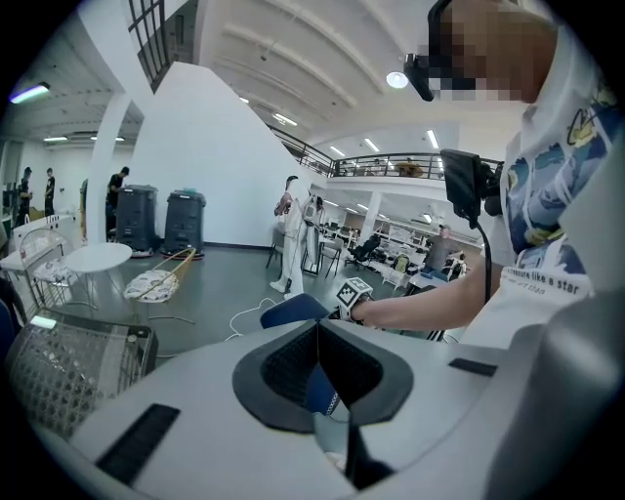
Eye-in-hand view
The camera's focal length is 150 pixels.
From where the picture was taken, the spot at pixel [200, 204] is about 1987 mm away.
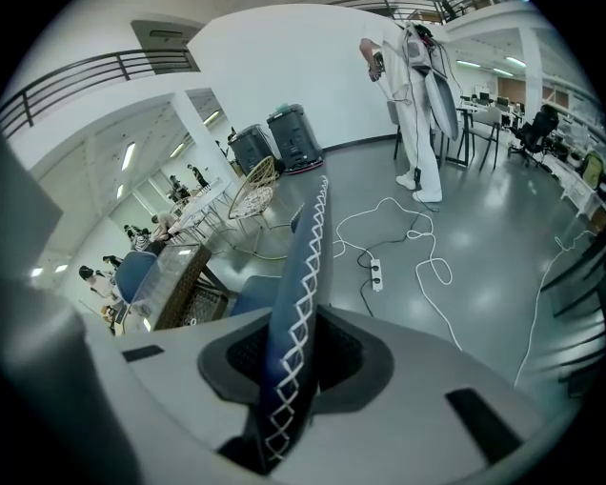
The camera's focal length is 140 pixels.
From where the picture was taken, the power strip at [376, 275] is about 846 mm away.
